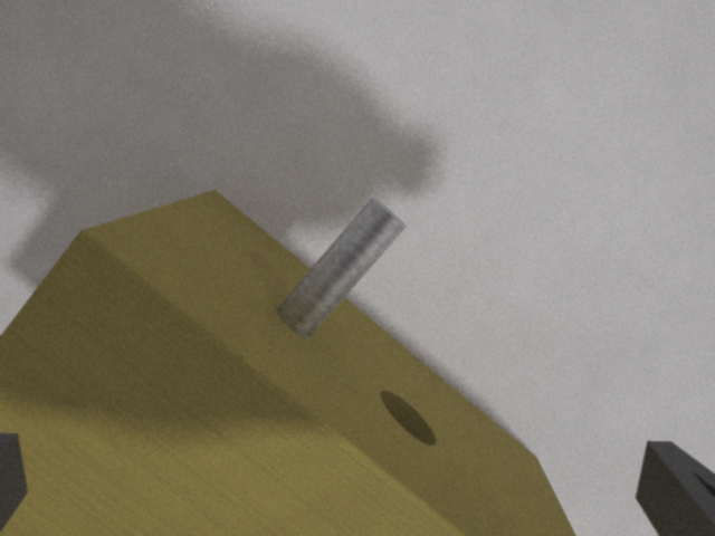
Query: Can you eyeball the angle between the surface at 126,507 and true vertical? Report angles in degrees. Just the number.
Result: 90
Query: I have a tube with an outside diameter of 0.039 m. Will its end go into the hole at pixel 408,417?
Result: No.
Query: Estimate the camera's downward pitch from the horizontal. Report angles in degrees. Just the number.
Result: 78
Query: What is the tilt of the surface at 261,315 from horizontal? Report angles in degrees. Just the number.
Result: 90
